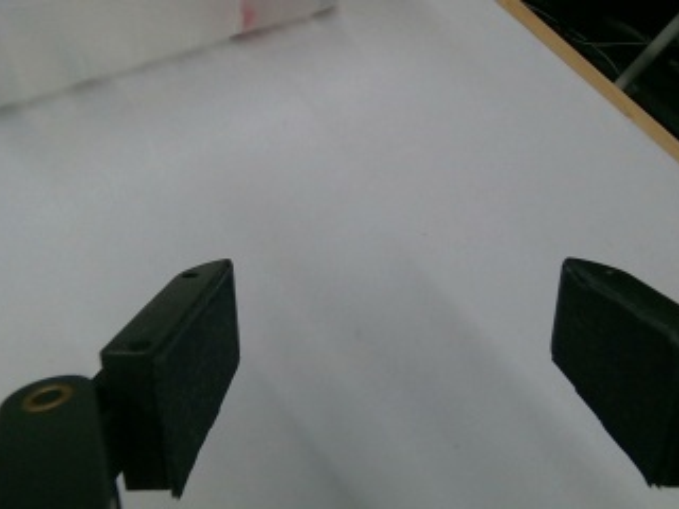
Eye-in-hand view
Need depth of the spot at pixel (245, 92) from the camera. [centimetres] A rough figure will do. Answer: Roughly 23 centimetres.
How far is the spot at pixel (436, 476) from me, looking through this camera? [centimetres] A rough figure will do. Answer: The camera is 17 centimetres from the spot at pixel (436, 476).
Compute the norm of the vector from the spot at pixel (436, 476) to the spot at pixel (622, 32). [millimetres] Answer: 2018 millimetres or so.
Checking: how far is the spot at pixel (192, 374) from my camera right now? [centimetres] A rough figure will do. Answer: Estimated at 8 centimetres.
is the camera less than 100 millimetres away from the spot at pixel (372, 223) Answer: No.
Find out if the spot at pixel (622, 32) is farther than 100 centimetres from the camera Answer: Yes.
